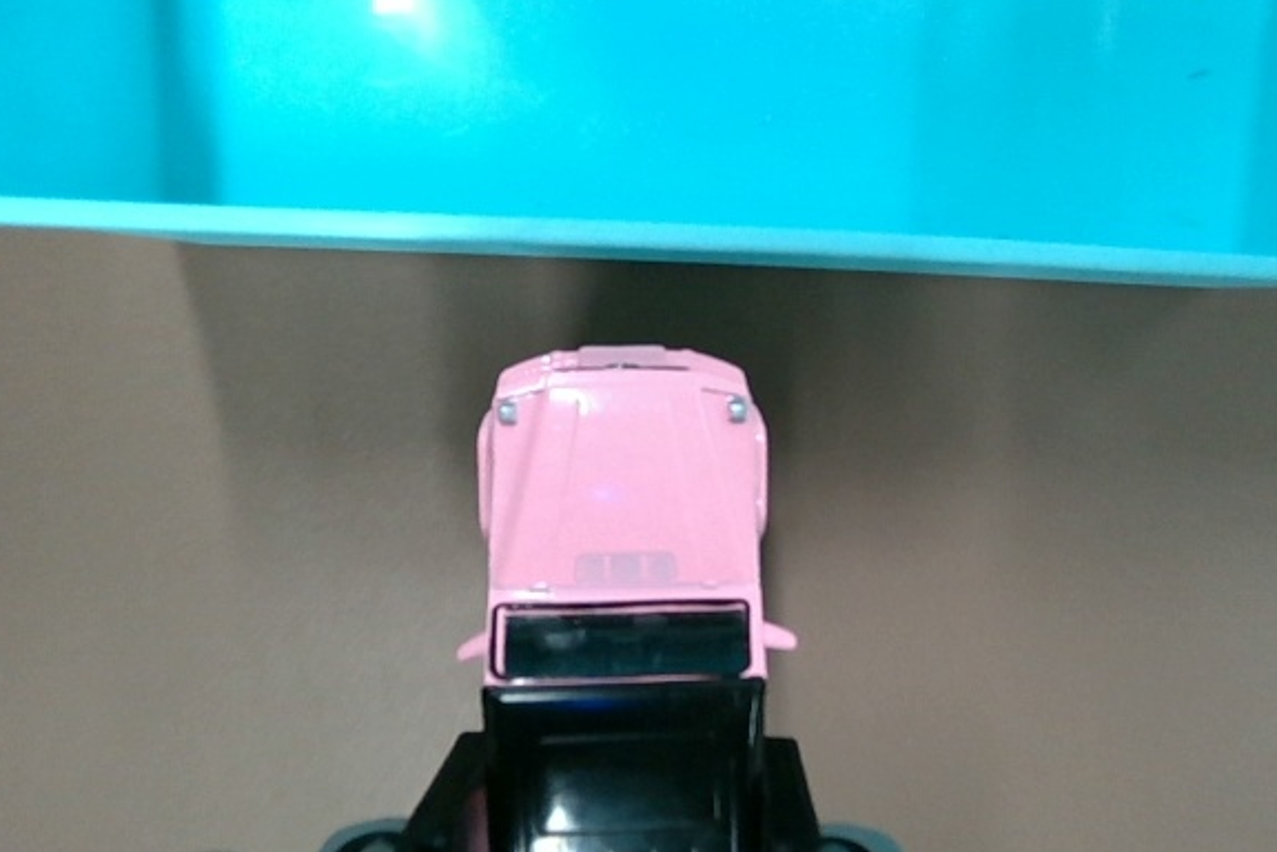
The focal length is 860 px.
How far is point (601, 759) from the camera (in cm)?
13.5
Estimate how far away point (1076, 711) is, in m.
0.268
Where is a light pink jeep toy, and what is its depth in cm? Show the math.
Pixel: (621, 453)
Edge pixels: (618, 346), (628, 679)
Apparent size = √((628 − 618)² + (679 − 346)²) = 333 px
Real size ≈ 5.7 cm
Depth = focal length × real size ÷ apparent size = 860 × 5.7 ÷ 333 = 14.7 cm
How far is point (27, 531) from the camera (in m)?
0.229
